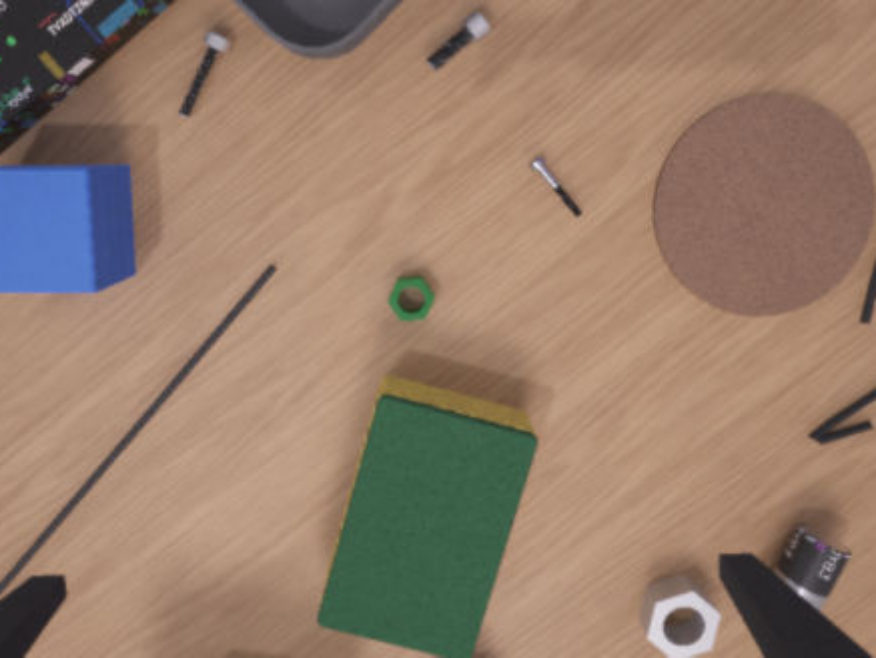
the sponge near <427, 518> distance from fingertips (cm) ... 24.4
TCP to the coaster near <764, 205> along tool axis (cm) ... 26.3
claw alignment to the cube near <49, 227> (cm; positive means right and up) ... -14.9, +2.7
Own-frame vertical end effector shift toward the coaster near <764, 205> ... up
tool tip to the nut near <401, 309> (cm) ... 25.3
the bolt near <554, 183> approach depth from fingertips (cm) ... 26.0
